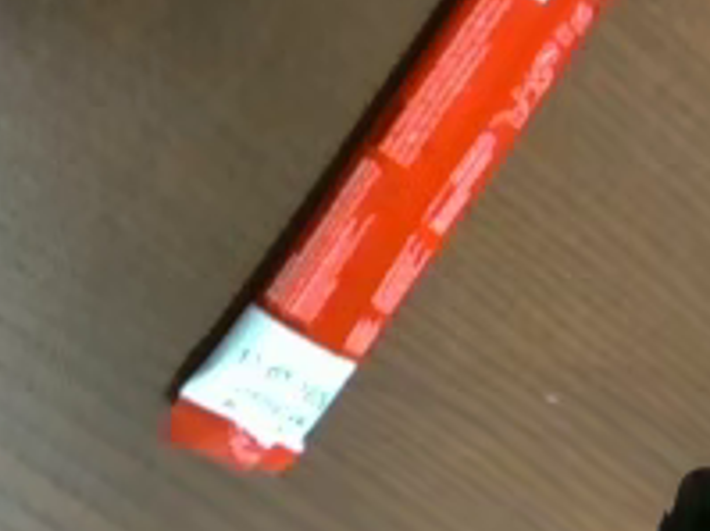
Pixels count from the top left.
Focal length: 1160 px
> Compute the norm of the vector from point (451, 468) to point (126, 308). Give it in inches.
approx 3.5 inches
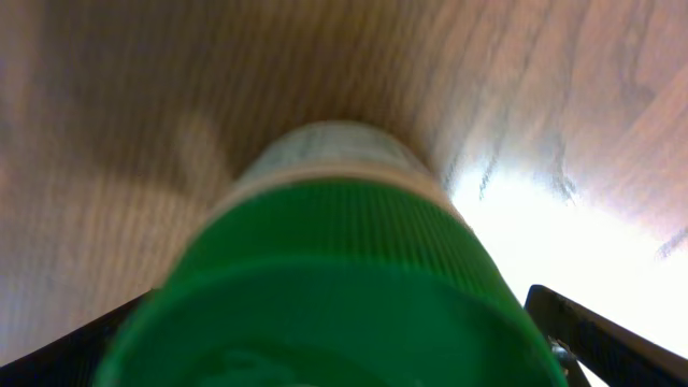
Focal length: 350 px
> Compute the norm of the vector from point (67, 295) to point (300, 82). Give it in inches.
approx 5.0 inches
